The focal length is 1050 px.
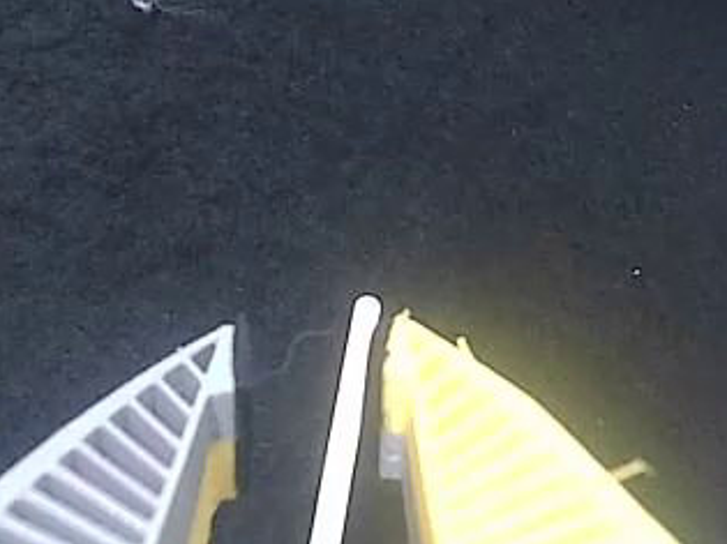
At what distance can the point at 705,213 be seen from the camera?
26.3cm

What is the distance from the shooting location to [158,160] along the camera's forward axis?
0.214 m

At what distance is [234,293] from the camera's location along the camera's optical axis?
8.22 inches

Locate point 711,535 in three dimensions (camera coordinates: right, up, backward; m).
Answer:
(0.073, -0.055, -0.225)

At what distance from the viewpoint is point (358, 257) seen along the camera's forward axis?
222 millimetres

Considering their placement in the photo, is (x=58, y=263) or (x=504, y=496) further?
(x=58, y=263)

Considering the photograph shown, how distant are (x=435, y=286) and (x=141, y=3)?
0.295ft

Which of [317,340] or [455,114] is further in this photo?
[455,114]

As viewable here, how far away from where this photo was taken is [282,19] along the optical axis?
241 millimetres

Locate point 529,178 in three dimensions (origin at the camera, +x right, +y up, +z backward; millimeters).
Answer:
(39, 22, -248)

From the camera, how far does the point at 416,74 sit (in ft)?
0.816

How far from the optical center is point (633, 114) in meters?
0.269

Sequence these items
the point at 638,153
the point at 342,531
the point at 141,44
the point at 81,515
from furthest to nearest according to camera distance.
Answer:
the point at 638,153 > the point at 141,44 > the point at 342,531 > the point at 81,515

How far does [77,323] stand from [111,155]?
0.037m

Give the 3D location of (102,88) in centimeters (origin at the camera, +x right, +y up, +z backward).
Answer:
(-5.4, 3.8, -21.6)

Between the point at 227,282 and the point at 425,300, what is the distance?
0.043 m

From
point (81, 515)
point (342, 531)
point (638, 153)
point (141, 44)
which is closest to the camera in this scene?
point (81, 515)

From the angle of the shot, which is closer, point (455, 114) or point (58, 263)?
point (58, 263)

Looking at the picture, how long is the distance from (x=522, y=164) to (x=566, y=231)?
1.9cm

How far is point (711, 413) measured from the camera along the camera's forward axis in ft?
0.782

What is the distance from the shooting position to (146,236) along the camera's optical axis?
0.678ft

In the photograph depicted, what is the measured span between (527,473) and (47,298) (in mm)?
115

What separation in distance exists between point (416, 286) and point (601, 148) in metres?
0.069
